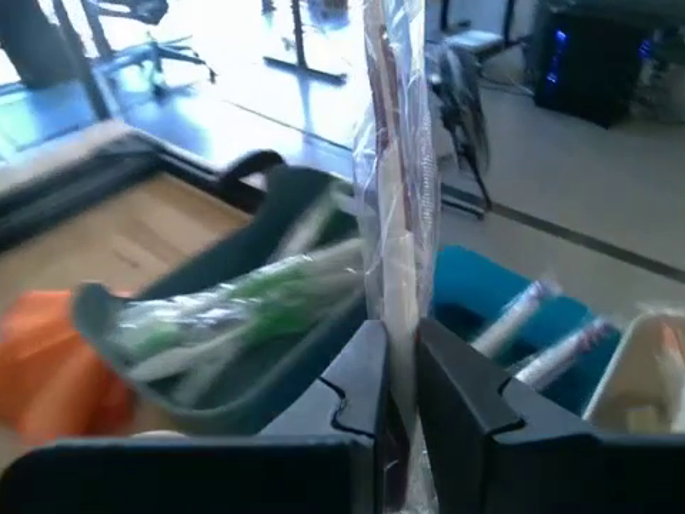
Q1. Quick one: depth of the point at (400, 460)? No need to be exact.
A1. 10 centimeters

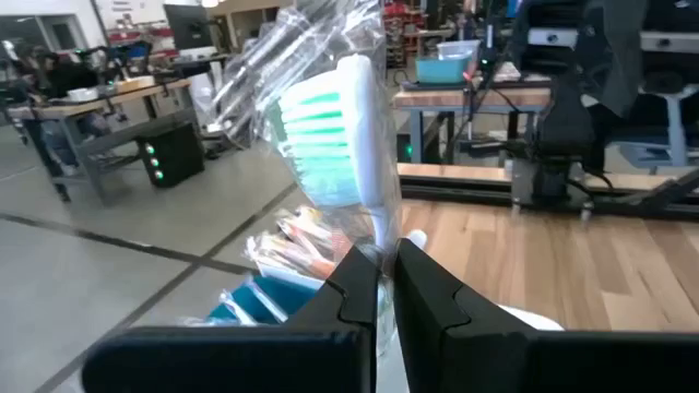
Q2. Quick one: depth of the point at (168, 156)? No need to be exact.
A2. 324 centimeters

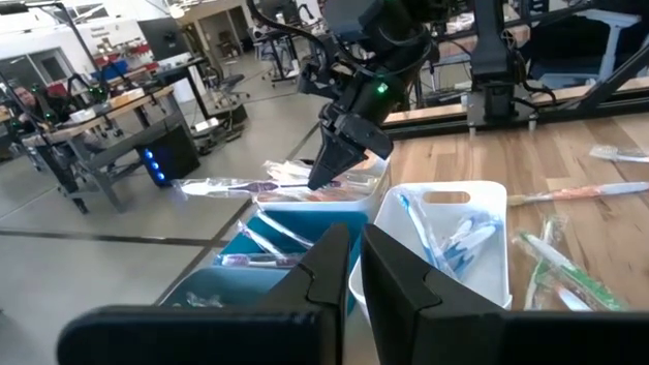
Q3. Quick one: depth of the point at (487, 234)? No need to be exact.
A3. 38 centimeters

